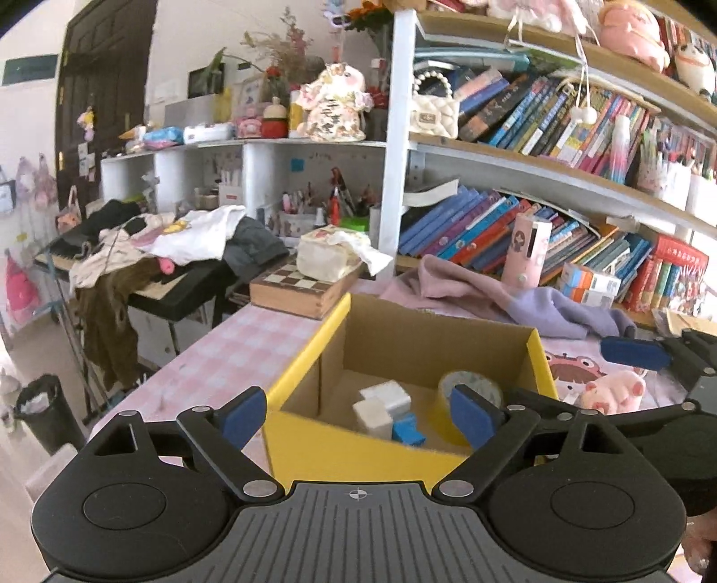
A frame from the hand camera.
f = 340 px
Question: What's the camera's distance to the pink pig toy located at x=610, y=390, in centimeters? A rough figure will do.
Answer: 35 cm

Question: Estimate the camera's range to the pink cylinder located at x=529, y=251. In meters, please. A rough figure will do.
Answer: 0.60 m

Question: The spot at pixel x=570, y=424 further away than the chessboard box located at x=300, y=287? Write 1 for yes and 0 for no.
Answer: 0

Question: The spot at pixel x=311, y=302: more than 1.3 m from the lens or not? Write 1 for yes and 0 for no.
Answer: 0

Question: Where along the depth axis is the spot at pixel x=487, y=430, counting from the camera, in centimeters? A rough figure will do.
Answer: 10 cm

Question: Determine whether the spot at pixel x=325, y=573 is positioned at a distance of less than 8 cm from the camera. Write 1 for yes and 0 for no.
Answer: 1

